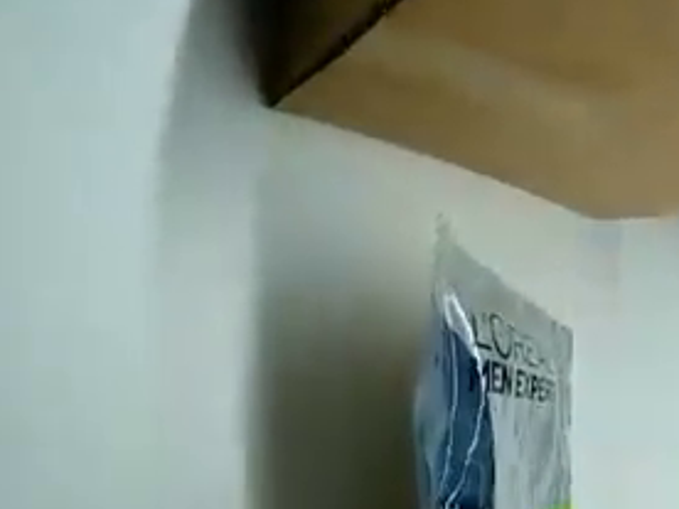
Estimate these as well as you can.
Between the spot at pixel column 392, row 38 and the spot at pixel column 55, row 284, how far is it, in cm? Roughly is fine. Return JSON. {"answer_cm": 8}
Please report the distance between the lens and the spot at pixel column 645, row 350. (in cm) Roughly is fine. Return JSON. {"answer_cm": 22}
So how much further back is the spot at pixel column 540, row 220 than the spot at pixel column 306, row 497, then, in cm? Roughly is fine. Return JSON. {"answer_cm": 7}
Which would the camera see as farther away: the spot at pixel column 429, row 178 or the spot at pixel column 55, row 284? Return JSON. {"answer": "spot at pixel column 429, row 178"}
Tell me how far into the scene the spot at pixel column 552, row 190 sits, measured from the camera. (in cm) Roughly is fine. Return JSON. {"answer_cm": 18}
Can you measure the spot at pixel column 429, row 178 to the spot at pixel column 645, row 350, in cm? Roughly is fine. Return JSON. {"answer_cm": 15}
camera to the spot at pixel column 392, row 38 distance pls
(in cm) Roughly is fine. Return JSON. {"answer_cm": 10}
